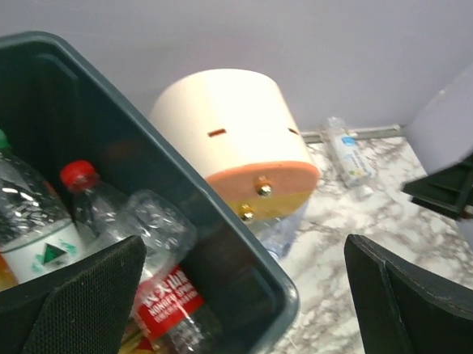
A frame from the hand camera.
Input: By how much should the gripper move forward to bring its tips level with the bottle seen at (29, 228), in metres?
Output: About 0.092 m.
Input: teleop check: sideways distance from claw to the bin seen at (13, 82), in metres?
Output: Left: 0.201 m.
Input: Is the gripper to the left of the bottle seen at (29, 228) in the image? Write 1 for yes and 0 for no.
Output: 0
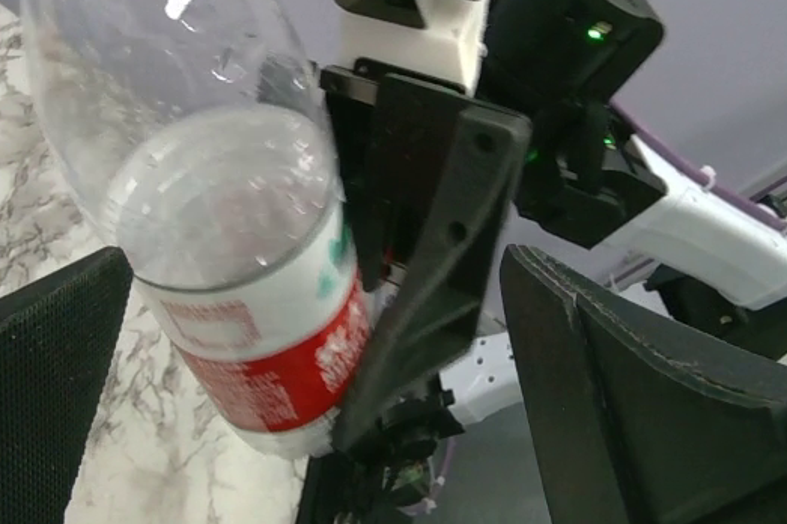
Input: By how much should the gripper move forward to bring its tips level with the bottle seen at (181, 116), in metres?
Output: About 0.009 m.
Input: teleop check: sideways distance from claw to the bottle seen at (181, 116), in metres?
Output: Left: 0.024 m.
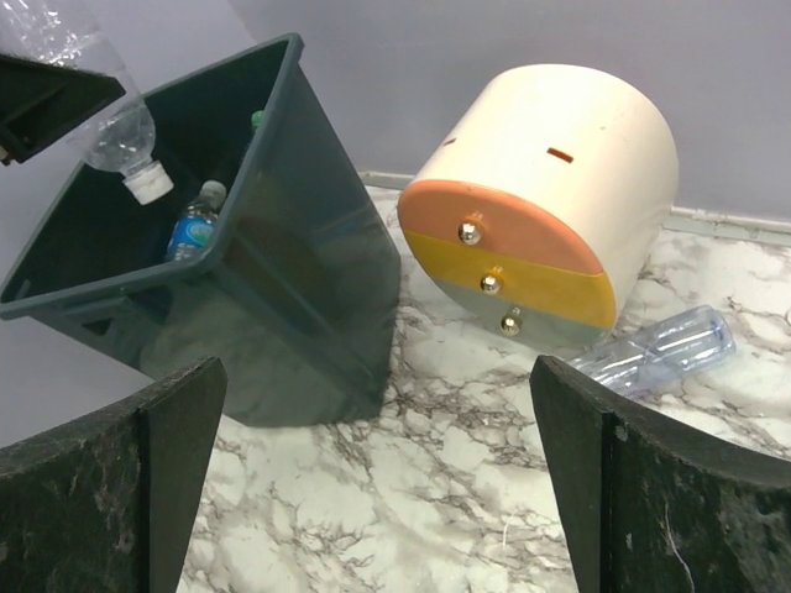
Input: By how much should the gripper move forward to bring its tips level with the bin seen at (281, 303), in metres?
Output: About 0.221 m.
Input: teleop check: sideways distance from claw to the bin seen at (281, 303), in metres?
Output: Left: 0.095 m.
